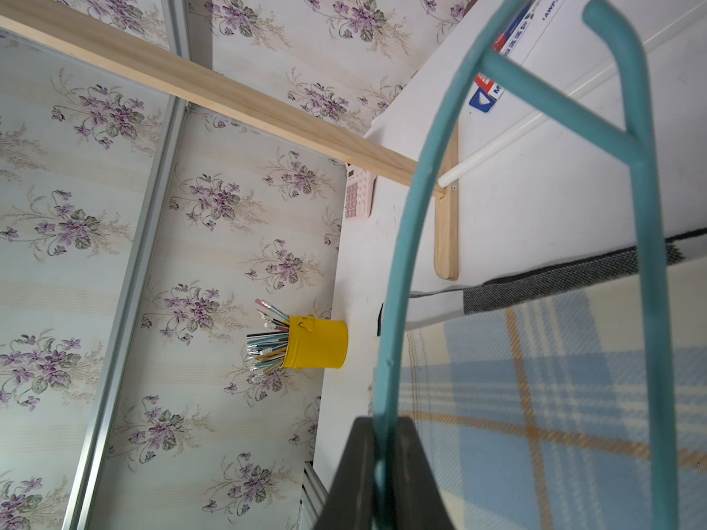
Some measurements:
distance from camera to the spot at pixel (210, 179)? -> Roughly 27 inches from the viewpoint.
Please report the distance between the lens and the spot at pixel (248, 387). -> Estimated at 26 inches.
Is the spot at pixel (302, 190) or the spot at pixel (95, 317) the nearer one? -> The spot at pixel (95, 317), by the look of it.
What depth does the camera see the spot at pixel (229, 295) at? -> That's 27 inches.
